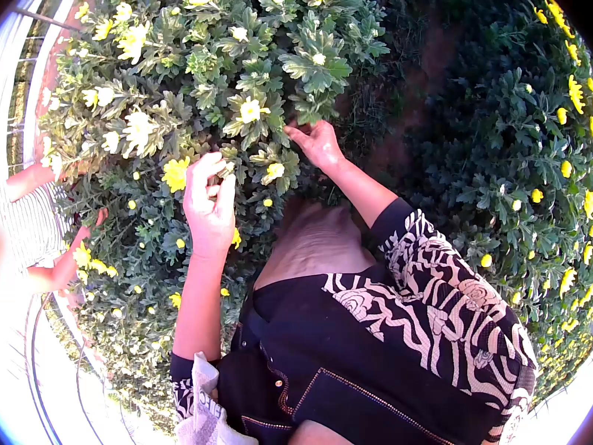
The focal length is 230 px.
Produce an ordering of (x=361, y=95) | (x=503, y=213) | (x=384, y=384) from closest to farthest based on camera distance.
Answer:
(x=384, y=384) → (x=503, y=213) → (x=361, y=95)

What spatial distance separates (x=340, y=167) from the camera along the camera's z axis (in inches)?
15.55

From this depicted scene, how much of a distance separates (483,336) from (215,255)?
323 millimetres

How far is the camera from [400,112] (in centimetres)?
92.6

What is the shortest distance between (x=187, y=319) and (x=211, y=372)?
85mm

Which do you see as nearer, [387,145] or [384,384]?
[384,384]

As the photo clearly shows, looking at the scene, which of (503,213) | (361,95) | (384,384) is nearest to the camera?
(384,384)

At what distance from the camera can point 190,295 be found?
0.289 m

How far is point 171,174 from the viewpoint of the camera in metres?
0.378

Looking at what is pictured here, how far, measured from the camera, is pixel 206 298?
29.5cm

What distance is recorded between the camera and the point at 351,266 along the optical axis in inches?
15.20

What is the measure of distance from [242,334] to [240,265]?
0.361m

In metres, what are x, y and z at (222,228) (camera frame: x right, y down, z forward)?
(-0.100, 0.008, 0.298)

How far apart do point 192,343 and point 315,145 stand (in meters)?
0.388

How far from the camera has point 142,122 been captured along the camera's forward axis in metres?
0.285

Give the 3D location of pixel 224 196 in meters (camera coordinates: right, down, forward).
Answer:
(-0.100, -0.037, 0.305)

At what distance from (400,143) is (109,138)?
1085 mm

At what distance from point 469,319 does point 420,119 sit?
3.237ft

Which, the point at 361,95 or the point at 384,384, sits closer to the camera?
the point at 384,384

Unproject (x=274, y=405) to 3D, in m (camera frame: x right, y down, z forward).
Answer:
(-0.022, 0.194, 0.185)

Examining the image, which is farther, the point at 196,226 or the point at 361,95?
the point at 361,95

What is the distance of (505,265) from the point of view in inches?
12.76

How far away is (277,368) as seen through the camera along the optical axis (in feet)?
0.763
